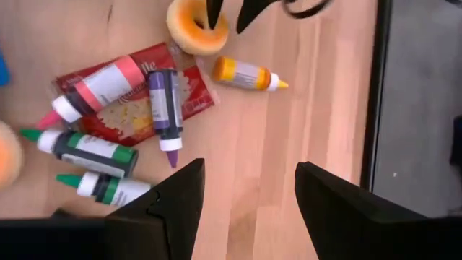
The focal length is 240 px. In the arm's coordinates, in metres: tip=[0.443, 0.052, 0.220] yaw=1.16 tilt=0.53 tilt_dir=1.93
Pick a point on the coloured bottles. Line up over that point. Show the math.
Coloured bottles: pixel (94, 151)
Spot straight below the gripper: (178, 144)
Offset right in the picture ≈ -0.089 m
Offset up in the picture ≈ -0.006 m
Picture right, in the arm's axes = (cos(yaw), sin(yaw)) = (cos(1.16), sin(1.16)) = (0.399, 0.917)
Picture up, in the arm's axes = (-sin(yaw), cos(yaw)) = (-0.917, 0.399)
Move = offset right * picture right + offset up * picture up = -0.089 * (0.399, 0.917) + (-0.006) * (-0.917, 0.399) = (-0.030, -0.084) m
Target = tip + move = (0.443, 0.052) + (-0.030, -0.084) = (0.413, -0.032) m
Distance to move = sqrt((-0.030)^2 + (-0.084)^2) = 0.089 m
Lined up before the move (within 0.02 m)? 0.089 >= 0.02, so no
